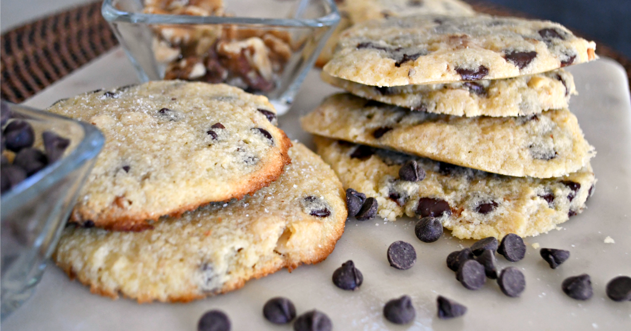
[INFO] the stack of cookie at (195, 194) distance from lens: 16.0 cm.
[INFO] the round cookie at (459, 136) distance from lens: 19.2 cm.
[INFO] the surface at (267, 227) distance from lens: 16.6 cm.
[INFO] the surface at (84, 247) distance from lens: 16.2 cm.
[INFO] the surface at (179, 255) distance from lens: 15.9 cm.
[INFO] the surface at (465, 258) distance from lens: 17.1 cm.
